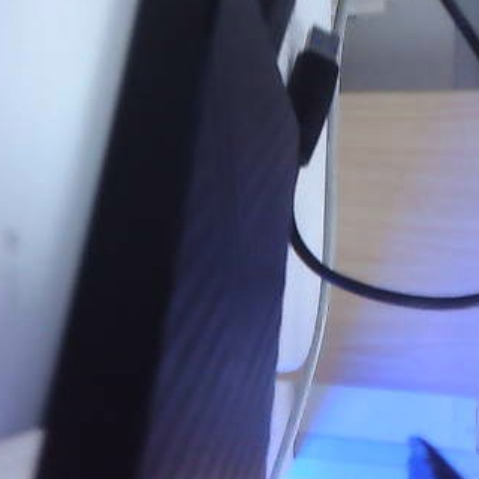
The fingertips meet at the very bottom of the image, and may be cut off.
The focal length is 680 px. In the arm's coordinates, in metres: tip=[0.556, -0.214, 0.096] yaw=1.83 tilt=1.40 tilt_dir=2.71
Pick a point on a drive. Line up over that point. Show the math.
Drive: pixel (181, 258)
Going straight down, the gripper lands at: (170, 456)
Error right in the picture ~ -0.007 m
Error up in the picture ~ 0.026 m
Picture right, in the arm's axes = (cos(yaw), sin(yaw)) = (cos(1.83), sin(1.83)) = (-0.256, 0.967)
Picture up, in the arm's axes = (-sin(yaw), cos(yaw)) = (-0.967, -0.256)
Move = error right * picture right + error up * picture up = -0.007 * (-0.256, 0.967) + 0.026 * (-0.967, -0.256) = (-0.023, -0.013) m
New position = tip + move = (0.556, -0.214) + (-0.023, -0.013) = (0.533, -0.227) m
Length of the move = sqrt((-0.023)**2 + (-0.013)**2) = 0.026 m
Lined up before moving (within 0.02 m)? 0.026 >= 0.02, so no
